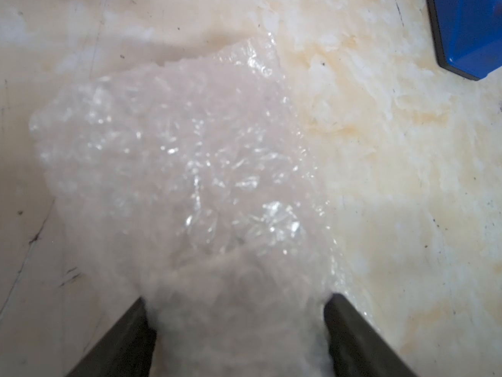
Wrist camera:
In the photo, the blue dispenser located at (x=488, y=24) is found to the right of the gripper.
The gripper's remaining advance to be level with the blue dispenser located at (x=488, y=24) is 7 in.
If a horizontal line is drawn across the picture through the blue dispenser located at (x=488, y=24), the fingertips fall below it.
